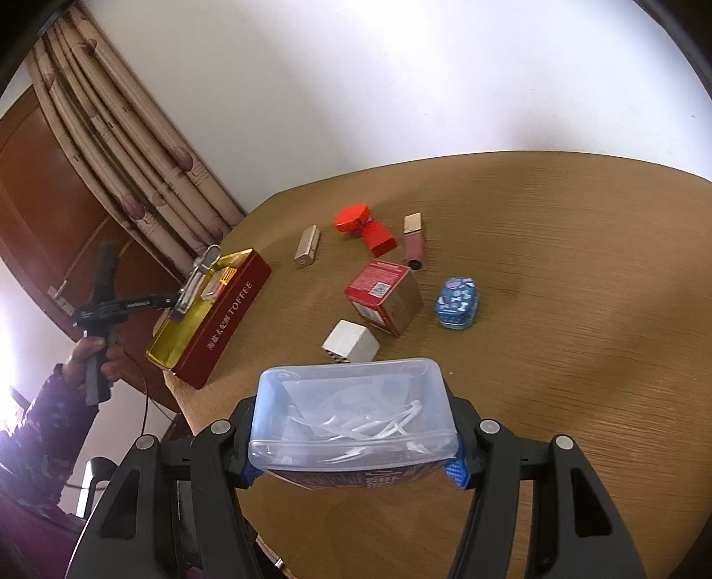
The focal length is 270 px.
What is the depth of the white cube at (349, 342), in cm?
22.7
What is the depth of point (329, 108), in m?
0.475
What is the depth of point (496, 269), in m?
0.212
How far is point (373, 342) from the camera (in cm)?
22.2
